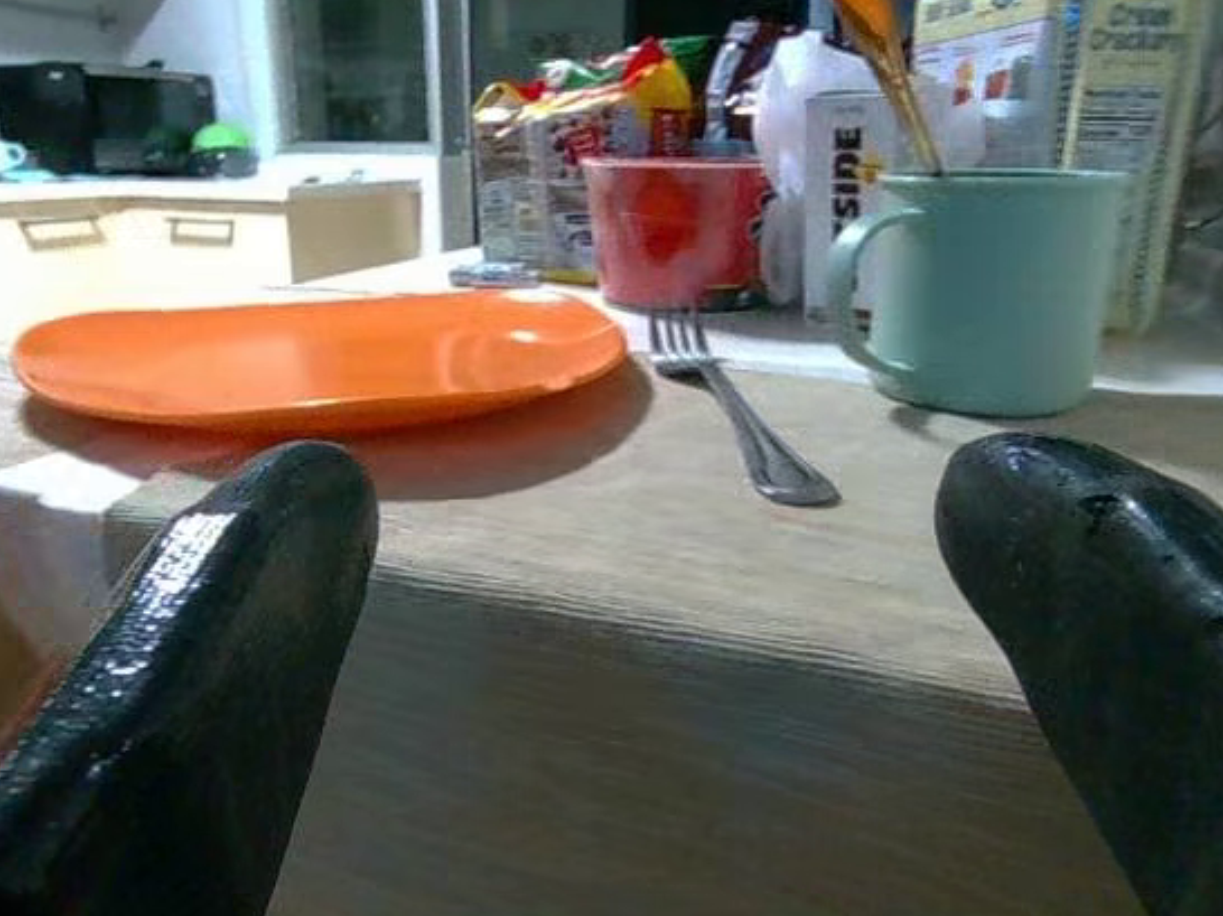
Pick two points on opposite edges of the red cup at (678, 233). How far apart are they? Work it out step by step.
Real span ≈ 9.5 cm
Edges: (593, 232), (759, 235)
Span in the image = √((759 - 593)² + (235 - 232)²) = 166 px
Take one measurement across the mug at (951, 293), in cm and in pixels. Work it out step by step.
Real span ≈ 9.2 cm
Edges: (829, 293), (1107, 293)
Span in the image = 1107 - 829 = 278 px
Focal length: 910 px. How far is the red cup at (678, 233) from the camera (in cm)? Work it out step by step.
Depth = focal length × real span / span in the image = 910 × 9.5 / 166 = 52.1 cm
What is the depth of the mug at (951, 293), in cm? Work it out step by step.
Depth = focal length × real span / span in the image = 910 × 9.2 / 278 = 30.1 cm
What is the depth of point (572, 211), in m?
0.600
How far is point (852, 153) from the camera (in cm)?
42.1
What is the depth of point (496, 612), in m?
0.184
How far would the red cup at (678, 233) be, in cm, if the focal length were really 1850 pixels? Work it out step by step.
Depth = focal length × real span / span in the image = 1850 × 9.5 / 166 = 105.9 cm
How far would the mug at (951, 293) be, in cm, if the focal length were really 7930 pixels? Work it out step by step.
Depth = focal length × real span / span in the image = 7930 × 9.2 / 278 = 262.4 cm
